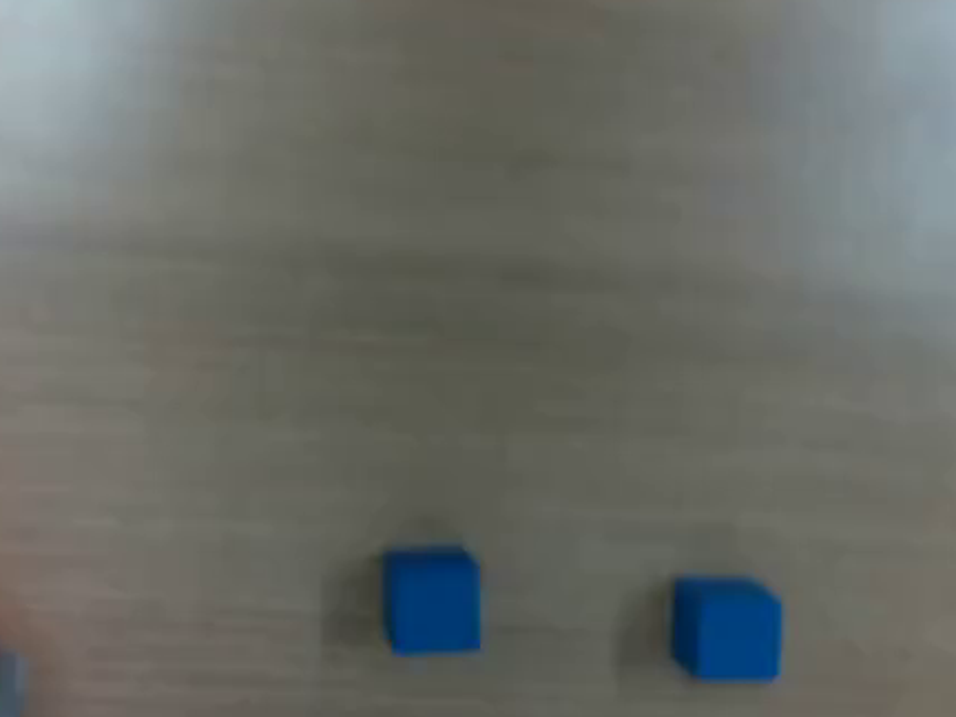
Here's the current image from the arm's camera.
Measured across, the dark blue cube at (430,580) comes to 27 millimetres.
